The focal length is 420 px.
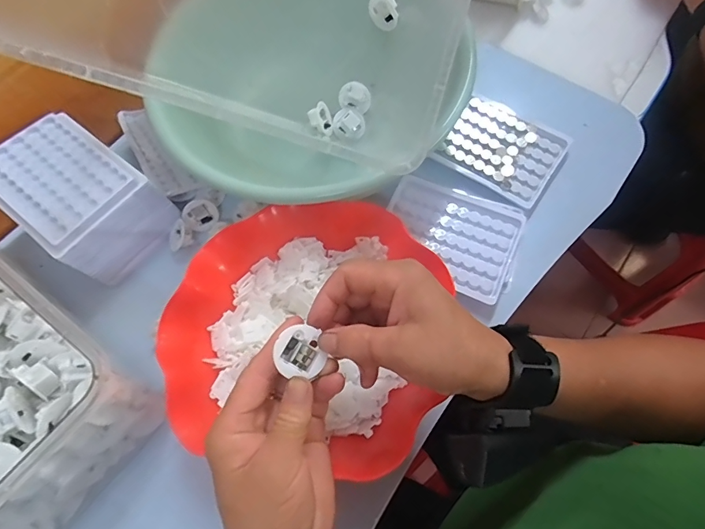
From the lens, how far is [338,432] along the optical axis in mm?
327

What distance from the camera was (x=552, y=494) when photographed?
0.881 feet

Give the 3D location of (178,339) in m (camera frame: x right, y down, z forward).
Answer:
(-0.136, 0.060, 0.352)

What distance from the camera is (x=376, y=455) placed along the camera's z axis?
299mm

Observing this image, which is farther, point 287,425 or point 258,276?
point 258,276

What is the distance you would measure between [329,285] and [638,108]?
1.687 feet

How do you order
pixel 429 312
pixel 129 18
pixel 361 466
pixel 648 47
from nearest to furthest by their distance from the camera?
1. pixel 429 312
2. pixel 361 466
3. pixel 129 18
4. pixel 648 47

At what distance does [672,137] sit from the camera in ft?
1.827

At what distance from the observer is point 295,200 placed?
1.153 ft

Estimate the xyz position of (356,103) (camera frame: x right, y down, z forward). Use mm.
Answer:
(6, -163, 429)

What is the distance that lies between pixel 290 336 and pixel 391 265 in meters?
0.075

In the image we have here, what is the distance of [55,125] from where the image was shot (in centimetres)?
42.2

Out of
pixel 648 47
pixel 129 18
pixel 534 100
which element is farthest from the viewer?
pixel 648 47

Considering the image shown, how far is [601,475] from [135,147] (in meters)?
0.492

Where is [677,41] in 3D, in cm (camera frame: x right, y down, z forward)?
(41.9, -28.8, 50.3)

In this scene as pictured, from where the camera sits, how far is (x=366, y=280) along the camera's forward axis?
10.01 inches

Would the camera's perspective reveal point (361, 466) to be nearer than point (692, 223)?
Yes

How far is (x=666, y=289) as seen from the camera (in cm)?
89.2

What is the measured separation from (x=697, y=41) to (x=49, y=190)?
0.722 m

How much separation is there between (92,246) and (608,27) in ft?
2.157

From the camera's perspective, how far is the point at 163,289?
43.5 cm

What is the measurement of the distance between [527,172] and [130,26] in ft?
1.311

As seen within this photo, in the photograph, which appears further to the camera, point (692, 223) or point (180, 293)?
point (692, 223)
